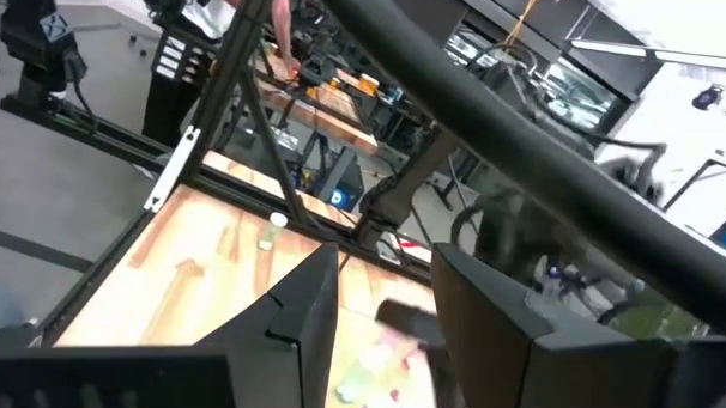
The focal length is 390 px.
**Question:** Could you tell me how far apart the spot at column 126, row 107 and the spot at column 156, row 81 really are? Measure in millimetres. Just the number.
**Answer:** 1111

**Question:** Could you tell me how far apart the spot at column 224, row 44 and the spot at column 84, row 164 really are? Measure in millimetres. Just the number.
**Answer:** 1831

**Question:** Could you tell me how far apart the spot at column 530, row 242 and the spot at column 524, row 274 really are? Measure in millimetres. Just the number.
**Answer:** 28

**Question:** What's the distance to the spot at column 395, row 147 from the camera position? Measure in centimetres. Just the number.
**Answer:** 469.3

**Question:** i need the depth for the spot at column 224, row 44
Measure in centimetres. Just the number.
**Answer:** 58.5

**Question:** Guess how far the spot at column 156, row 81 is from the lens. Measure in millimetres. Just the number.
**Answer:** 1689

